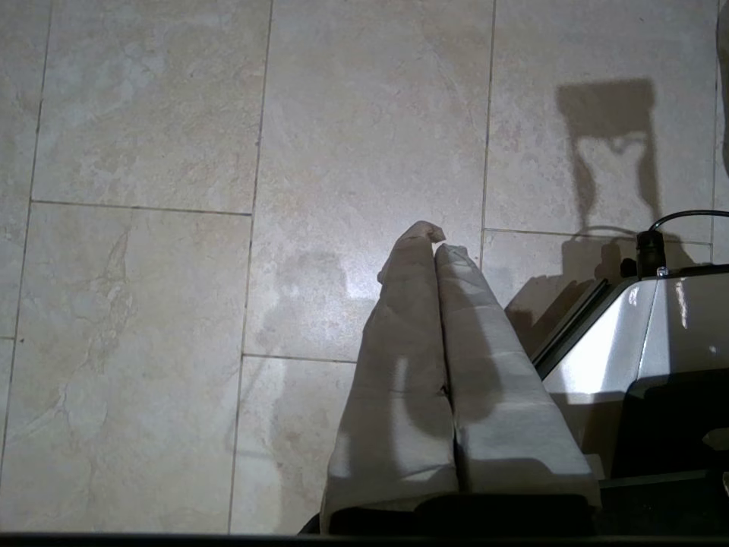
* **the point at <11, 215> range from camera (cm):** 77.3
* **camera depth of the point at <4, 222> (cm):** 77.4
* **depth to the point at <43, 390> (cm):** 76.2
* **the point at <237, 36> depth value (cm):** 74.6
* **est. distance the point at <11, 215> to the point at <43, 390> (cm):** 27.4
